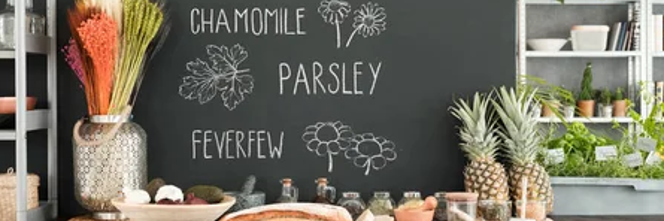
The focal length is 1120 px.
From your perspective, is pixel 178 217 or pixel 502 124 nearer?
pixel 178 217

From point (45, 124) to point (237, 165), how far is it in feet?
2.29

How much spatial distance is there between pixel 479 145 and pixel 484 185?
0.16 metres

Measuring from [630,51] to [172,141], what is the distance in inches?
201

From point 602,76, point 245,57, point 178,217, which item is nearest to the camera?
point 178,217

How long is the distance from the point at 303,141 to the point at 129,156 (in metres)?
0.65

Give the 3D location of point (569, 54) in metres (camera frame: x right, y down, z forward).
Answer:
(1.77, -0.42, 8.27)

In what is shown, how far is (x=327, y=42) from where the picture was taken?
4087 mm

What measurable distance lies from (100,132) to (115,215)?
29 centimetres

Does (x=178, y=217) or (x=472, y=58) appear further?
(x=472, y=58)

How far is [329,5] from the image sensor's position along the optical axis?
408 cm

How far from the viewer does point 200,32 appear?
4080 millimetres

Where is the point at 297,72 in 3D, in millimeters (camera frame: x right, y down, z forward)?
(-125, -139, 4089)

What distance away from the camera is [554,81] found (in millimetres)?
8701

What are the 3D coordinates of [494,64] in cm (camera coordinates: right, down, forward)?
(60, -17, 410)

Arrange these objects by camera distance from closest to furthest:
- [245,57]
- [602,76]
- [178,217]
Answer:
[178,217] → [245,57] → [602,76]

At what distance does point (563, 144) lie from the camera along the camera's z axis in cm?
458

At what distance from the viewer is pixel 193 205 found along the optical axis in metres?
3.42

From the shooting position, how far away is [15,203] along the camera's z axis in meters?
3.81

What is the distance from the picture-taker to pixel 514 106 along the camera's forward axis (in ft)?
13.0

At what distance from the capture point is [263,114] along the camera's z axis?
409 cm

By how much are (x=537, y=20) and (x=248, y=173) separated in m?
5.10

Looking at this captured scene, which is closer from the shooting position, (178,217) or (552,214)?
(178,217)
